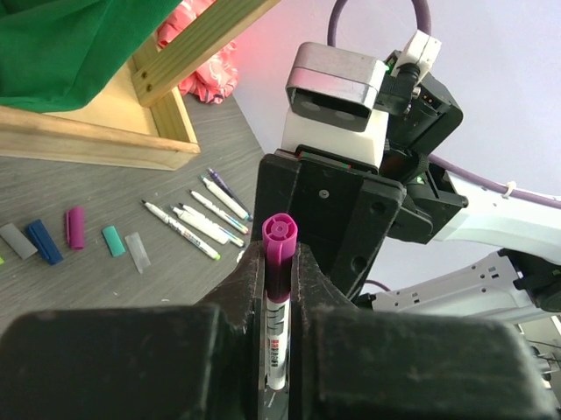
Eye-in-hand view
Query: Distance of point <163, 265> from the lens?
Result: roughly 403 mm
Query: Estimate depth: point <465, 288>.
Result: roughly 450 mm
Query: Give me the range from the camera to point <344, 120>.
Result: roughly 176 mm
Query: Which is farther away in this picture, point <545, 135> or point <74, 86>?
Result: point <545, 135>
Query: Tell me which of point <81, 287> and point <412, 307> is more distant from the lens.
Result: point <412, 307>
Query: How much is the distance from point <163, 265> to point <81, 287>?
Result: roughly 102 mm
